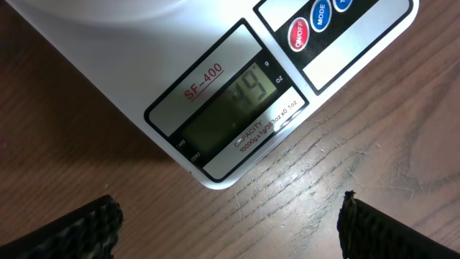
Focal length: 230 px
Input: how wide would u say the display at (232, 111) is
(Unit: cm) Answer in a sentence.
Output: The real-world width of the display at (232, 111) is close to 2.1cm.
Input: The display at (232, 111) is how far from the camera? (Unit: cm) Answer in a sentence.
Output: The camera sees the display at (232, 111) at a depth of 12.0cm.
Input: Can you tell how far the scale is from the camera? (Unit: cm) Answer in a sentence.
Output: The estimated depth of the scale from the camera is 11.3cm.
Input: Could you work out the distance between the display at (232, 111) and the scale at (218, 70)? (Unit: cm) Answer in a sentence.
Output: As the crow flies, the display at (232, 111) to the scale at (218, 70) is 2.1cm.
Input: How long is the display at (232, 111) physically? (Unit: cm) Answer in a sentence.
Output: From one end to the other, the display at (232, 111) is roughly 5.2cm.
